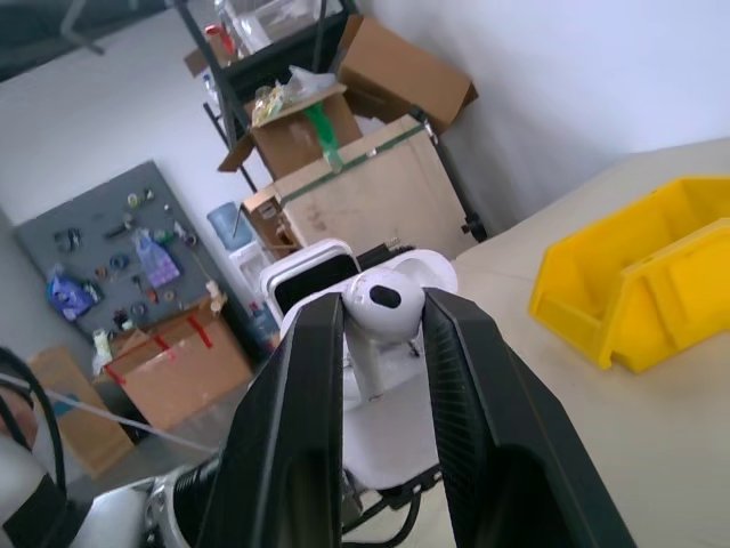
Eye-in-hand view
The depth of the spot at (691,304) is 12.2 inches.
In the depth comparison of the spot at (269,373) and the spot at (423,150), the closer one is the spot at (269,373).
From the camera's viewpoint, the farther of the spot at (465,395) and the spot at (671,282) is the spot at (671,282).
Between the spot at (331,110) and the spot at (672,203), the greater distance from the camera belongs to the spot at (331,110).
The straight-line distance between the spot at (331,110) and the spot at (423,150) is 9.9 inches.
